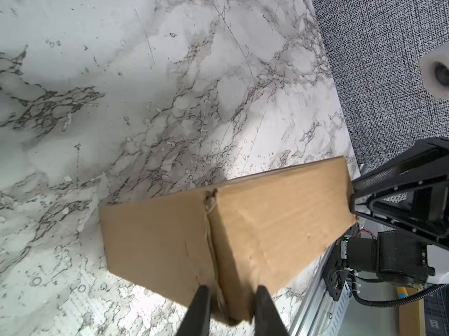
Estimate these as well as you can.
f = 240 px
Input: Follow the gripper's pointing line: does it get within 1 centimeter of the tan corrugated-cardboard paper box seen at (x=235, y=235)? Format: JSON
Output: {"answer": false}
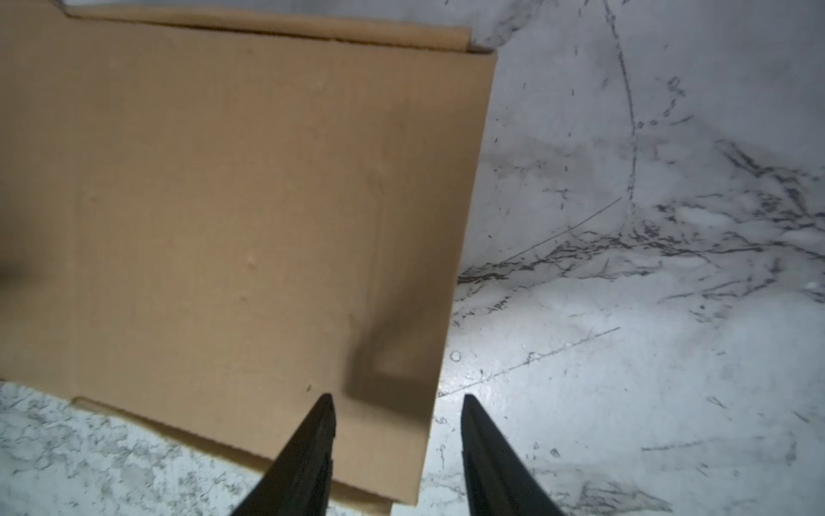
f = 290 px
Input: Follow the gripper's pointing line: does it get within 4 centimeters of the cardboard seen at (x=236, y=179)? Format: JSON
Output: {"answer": false}
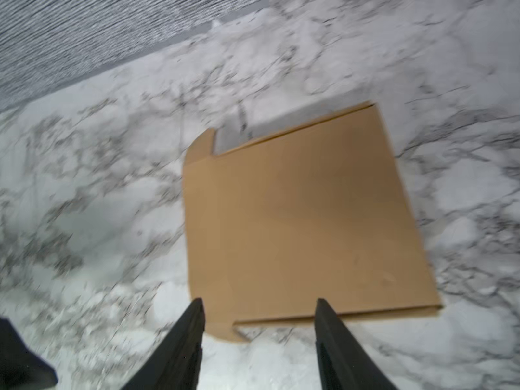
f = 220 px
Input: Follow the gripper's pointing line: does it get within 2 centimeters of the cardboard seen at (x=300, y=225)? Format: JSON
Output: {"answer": false}
